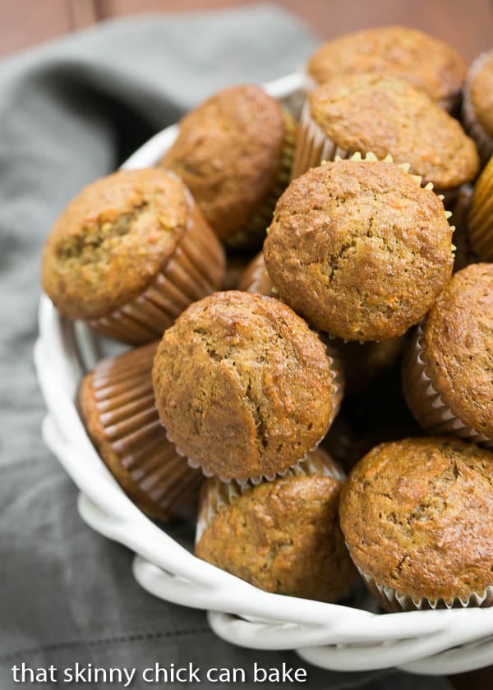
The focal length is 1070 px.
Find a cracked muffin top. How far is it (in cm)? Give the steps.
Position in the image: (359, 248)
Endpoints: (274, 217), (446, 281)
Size in pixels = √((446 − 274)² + (281 − 217)²) = 184 px
Actual size ≈ 6.3 cm
Distance = focal length × actual size / size in pixels = 1070 × 6.3 / 184 = 36.6 cm
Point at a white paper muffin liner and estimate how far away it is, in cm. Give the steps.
Position in the image: (283, 473)
Endpoints: (205, 476), (343, 384)
Size in pixels = √((343 − 205)² + (476 − 384)²) = 166 px
Actual size ≈ 6.1 cm
Distance = focal length × actual size / size in pixels = 1070 × 6.1 / 166 = 39.3 cm
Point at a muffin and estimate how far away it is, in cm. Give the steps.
Position in the image: (245, 385)
Endpoints: (187, 310), (299, 459)
Size in pixels = √((299 − 187)² + (459 − 310)²) = 186 px
Actual size ≈ 6.5 cm
Distance = focal length × actual size / size in pixels = 1070 × 6.5 / 186 = 37.4 cm
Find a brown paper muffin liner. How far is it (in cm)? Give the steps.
Position in the image: (139, 438)
Endpoints: (109, 359), (170, 517)
Size in pixels = √((170 − 109)² + (517 − 359)²) = 169 px
Actual size ≈ 6.8 cm
Distance = focal length × actual size / size in pixels = 1070 × 6.8 / 169 = 43.1 cm
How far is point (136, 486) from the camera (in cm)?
42.8
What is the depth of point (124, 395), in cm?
43.2
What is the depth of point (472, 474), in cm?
37.1
